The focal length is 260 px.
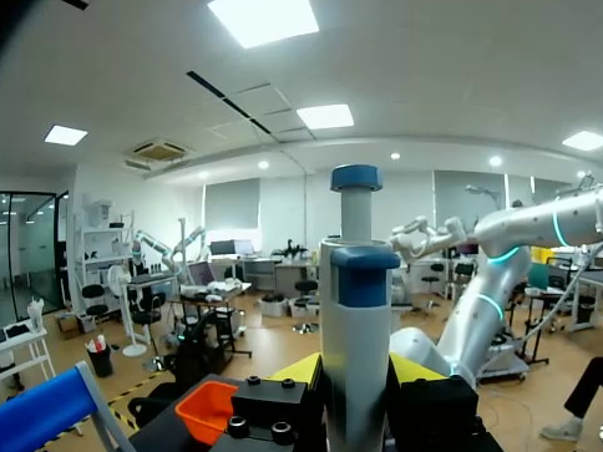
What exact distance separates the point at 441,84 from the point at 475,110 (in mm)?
714

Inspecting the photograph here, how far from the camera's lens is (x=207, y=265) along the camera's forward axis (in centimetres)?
237.8

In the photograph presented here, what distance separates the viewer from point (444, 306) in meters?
3.60

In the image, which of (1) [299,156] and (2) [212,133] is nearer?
(2) [212,133]

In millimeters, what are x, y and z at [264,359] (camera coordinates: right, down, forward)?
(-407, 1285, 2359)

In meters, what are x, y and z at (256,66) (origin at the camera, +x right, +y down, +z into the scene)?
(-0.448, -1.361, 1.953)

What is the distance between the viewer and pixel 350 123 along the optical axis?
3.14 m

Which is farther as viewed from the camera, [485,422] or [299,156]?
[299,156]

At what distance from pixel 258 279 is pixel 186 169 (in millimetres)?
2719

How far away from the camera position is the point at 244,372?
2.08m

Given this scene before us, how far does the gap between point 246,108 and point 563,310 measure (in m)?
5.20

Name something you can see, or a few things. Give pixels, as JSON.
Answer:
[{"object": "pipette", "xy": [353, 381]}]

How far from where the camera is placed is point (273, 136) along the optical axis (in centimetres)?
368.5

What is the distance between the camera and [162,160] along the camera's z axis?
4.06 metres

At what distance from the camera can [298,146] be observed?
3.88 metres

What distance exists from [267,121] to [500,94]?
267.6 cm

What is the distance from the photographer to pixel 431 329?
2.79 m

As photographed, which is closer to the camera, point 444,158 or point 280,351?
point 280,351
